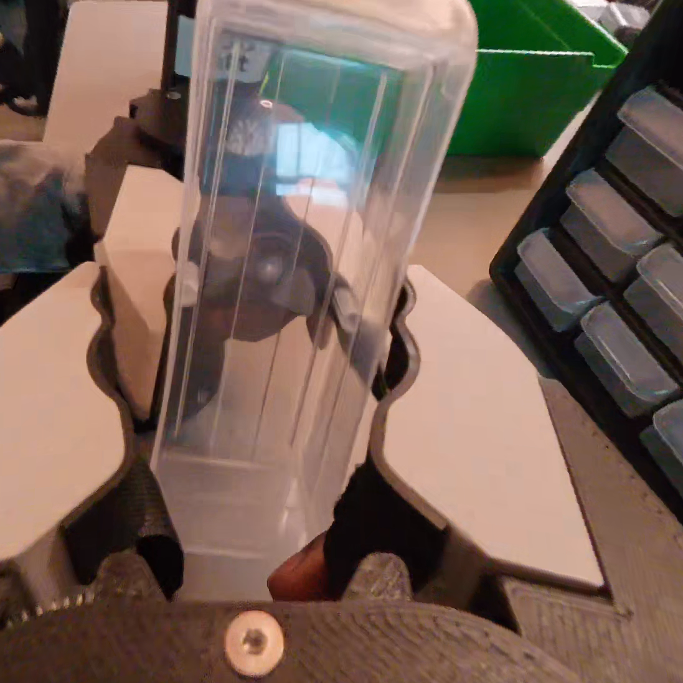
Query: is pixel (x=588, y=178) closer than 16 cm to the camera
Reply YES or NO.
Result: NO
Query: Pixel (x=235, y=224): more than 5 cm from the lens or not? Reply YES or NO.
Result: YES
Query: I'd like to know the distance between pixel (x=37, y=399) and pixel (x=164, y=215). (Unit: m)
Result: 0.094
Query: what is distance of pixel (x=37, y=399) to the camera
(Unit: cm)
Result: 7.6
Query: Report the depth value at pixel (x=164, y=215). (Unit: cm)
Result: 15.4
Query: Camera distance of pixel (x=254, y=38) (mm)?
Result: 89
